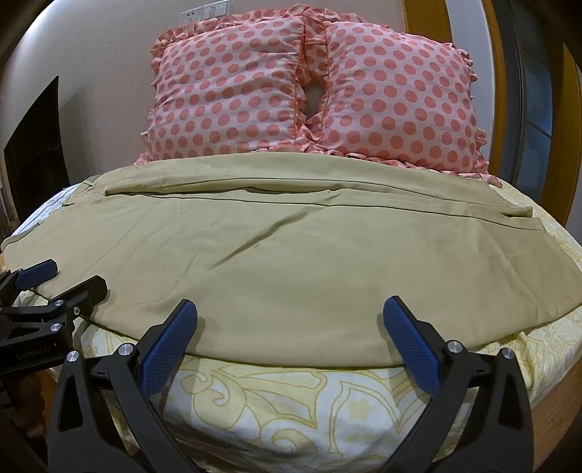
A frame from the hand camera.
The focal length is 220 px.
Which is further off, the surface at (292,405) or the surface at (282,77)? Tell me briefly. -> The surface at (282,77).
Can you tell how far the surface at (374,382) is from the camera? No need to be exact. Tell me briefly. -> Roughly 0.08 m from the viewpoint.
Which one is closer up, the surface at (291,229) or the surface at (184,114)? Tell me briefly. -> The surface at (291,229), by the look of it.
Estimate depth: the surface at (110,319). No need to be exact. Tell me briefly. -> It's 0.10 m away.
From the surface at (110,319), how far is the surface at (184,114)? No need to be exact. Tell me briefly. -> Close to 0.51 m.
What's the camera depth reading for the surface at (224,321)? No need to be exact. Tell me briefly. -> The camera is 0.11 m from the surface at (224,321).
